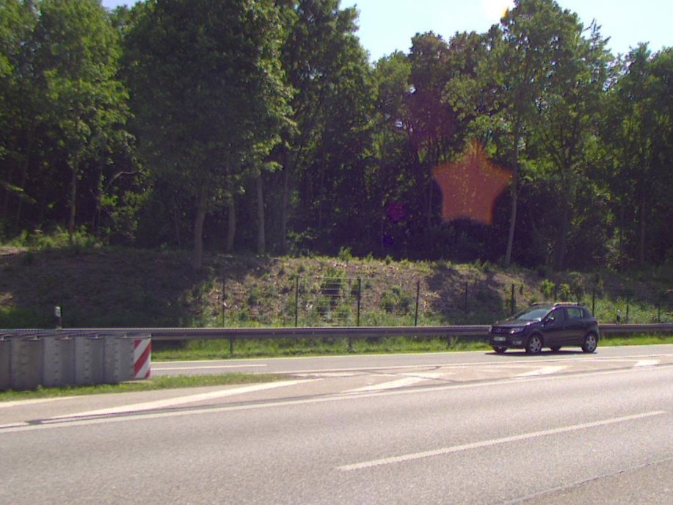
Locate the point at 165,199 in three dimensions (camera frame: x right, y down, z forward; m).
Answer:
(-8.95, -2.65, 38.78)

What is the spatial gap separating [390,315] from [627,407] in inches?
710

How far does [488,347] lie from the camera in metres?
25.0

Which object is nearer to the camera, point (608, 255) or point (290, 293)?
point (290, 293)

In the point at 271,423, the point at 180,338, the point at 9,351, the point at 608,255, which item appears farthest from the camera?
the point at 608,255

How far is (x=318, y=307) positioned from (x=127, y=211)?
15575 millimetres

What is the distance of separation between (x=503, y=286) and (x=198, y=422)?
27623 millimetres

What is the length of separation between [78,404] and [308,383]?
4345mm

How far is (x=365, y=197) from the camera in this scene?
173 feet

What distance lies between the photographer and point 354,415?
9508 millimetres

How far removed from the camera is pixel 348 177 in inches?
2064

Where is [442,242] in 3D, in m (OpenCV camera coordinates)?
(8.25, -0.73, 56.20)

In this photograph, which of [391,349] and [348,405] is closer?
[348,405]

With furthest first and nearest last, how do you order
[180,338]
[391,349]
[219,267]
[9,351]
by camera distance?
[219,267], [391,349], [180,338], [9,351]

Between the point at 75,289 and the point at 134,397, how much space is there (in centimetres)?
1597

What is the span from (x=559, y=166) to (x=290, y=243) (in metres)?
19.7

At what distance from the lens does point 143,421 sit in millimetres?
8990

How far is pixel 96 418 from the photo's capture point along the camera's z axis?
919cm

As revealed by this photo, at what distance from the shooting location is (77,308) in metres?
24.8

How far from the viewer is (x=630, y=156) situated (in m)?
51.2

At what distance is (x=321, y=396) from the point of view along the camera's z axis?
11448 millimetres

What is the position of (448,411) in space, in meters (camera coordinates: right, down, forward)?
(1.55, 2.11, 9.89)

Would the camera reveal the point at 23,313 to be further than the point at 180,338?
Yes
